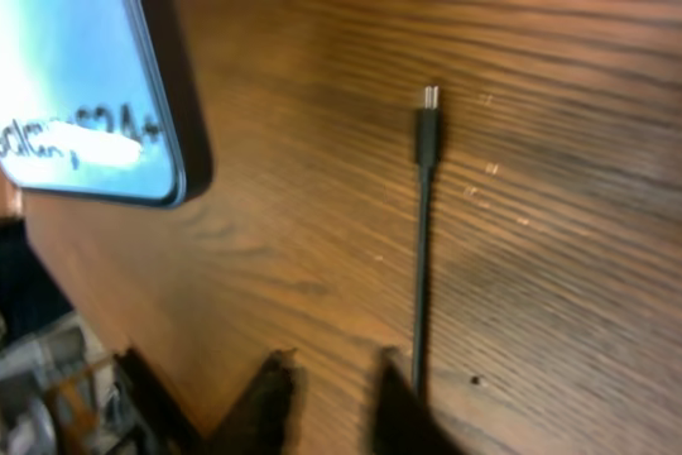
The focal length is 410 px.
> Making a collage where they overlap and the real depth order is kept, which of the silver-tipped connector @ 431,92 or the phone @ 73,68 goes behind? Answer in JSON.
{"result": "the silver-tipped connector"}
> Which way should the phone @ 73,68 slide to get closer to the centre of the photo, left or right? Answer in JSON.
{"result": "right"}
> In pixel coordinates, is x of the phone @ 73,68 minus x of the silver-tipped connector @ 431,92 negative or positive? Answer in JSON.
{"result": "negative"}
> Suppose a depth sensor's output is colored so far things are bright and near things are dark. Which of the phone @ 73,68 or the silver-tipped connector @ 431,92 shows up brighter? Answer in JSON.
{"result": "the silver-tipped connector"}
